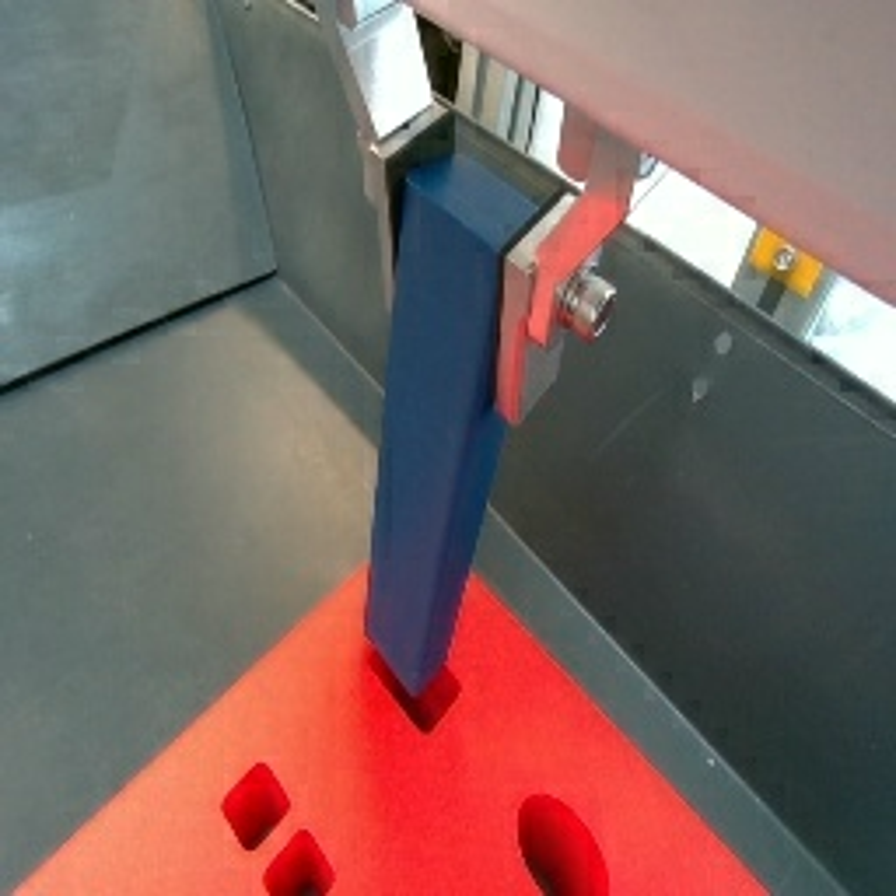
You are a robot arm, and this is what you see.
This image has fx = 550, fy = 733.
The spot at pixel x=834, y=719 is 4.8 cm above the table.
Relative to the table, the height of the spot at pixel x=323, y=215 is 6.0 cm.
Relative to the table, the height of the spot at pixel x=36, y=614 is 0.0 cm.
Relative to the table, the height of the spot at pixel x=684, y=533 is 6.2 cm.
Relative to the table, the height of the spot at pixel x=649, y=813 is 5.0 cm.
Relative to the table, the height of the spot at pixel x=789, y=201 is 23.8 cm.
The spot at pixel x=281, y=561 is 0.0 cm above the table.
